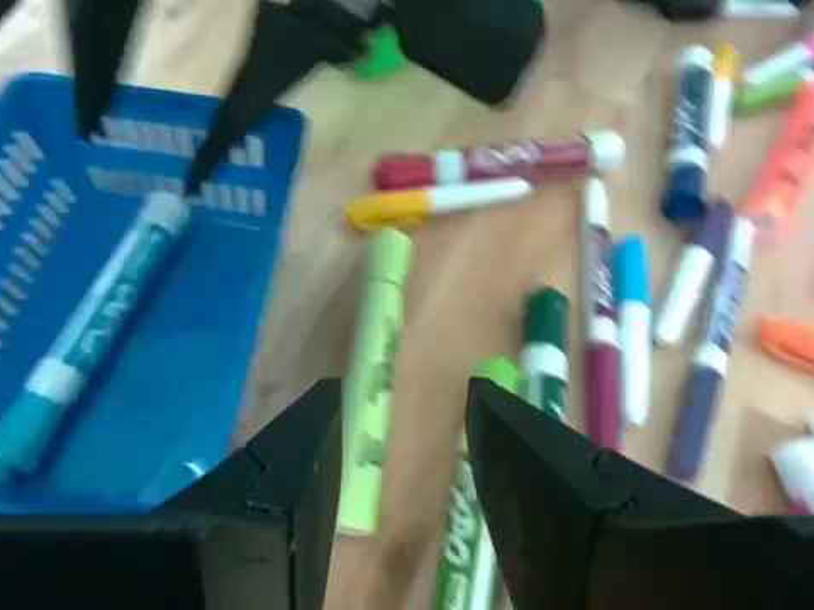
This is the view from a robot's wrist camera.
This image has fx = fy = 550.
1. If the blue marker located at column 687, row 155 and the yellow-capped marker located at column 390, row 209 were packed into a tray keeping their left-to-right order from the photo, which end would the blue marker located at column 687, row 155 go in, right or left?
right
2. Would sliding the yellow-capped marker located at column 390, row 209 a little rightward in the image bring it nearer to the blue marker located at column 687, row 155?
yes
